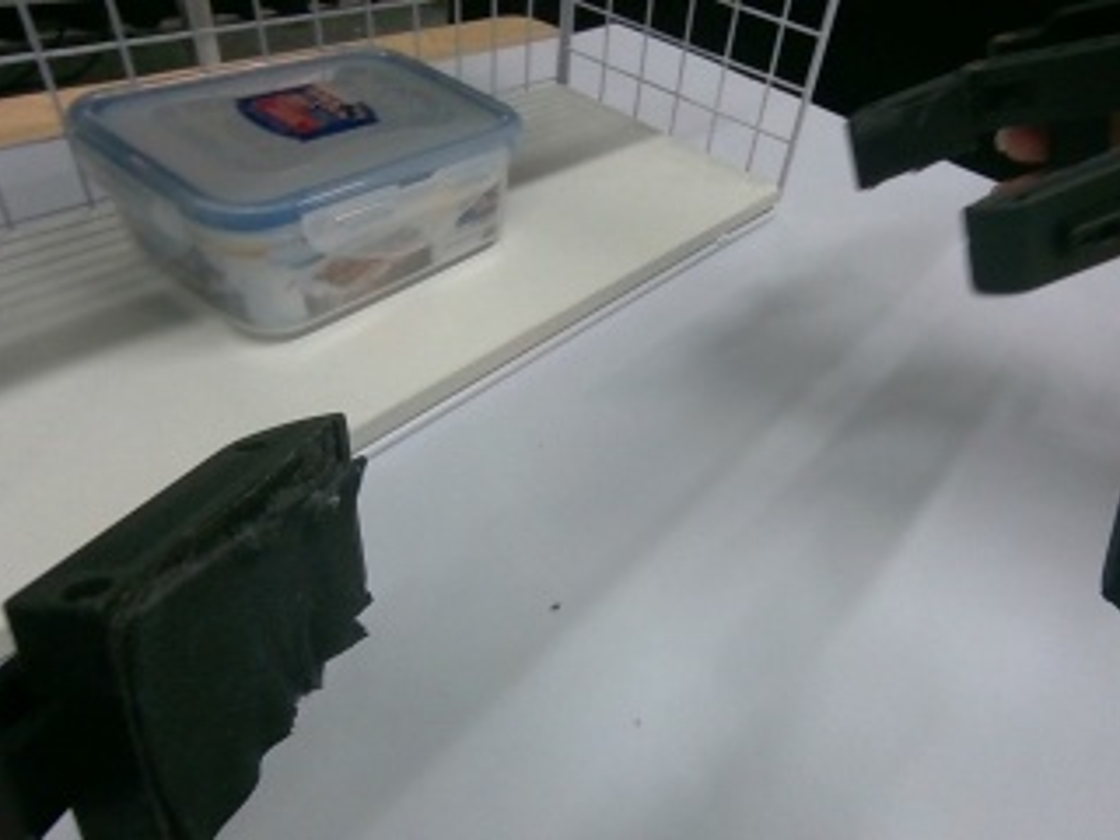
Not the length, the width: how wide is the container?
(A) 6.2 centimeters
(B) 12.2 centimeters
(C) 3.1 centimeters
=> B
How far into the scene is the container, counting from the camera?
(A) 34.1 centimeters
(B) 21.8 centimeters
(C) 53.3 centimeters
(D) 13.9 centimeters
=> B
